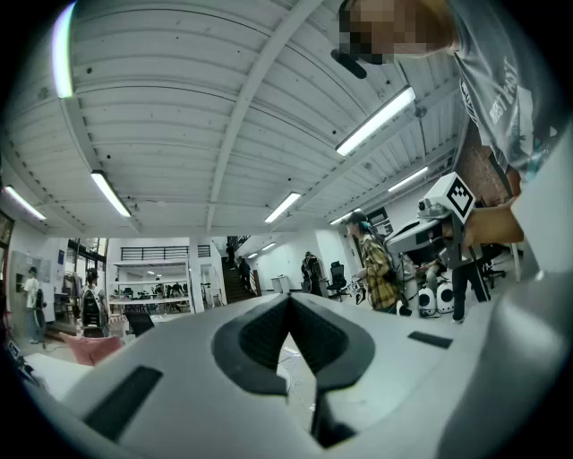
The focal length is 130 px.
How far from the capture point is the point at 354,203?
4212 millimetres

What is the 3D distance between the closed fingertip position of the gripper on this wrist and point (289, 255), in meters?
5.174

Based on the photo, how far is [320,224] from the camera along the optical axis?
475.0 centimetres

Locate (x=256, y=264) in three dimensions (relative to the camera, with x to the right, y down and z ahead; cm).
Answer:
(-151.7, 164.0, 615.1)

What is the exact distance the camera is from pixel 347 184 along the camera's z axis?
125.01 inches

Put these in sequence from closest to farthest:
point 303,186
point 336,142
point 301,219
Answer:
1. point 336,142
2. point 303,186
3. point 301,219

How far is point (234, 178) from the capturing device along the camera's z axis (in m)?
2.101

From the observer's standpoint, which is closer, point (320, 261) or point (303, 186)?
point (303, 186)

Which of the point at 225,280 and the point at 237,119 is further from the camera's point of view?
the point at 225,280

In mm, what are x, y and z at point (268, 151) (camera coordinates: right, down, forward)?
(-294, -1099, 1756)

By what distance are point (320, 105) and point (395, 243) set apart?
1.808 m

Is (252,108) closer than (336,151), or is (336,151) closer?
(252,108)

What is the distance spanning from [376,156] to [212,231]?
438.2 cm

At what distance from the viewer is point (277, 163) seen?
2.051 m

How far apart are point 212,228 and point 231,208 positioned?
1.107 meters

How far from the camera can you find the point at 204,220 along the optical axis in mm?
3159

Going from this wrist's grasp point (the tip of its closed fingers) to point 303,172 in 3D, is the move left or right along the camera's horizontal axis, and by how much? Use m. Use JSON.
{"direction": "right", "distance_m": 0.268}

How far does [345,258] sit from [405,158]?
3.721m

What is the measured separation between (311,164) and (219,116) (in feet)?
5.216

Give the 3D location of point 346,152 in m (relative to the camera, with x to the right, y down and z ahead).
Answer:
(0.763, -1.005, 1.582)

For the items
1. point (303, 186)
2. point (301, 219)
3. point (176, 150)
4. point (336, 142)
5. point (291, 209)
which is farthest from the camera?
point (301, 219)

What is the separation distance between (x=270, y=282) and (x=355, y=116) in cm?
583.4

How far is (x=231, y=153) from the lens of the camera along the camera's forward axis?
1623 mm

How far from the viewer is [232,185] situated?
7.332ft

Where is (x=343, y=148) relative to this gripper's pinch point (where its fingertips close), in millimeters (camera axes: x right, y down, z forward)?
(675, -1068, 1392)

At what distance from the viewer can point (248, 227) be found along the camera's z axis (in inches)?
163.15

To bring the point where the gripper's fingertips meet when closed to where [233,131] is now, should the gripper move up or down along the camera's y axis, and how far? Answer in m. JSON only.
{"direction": "up", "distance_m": 1.088}
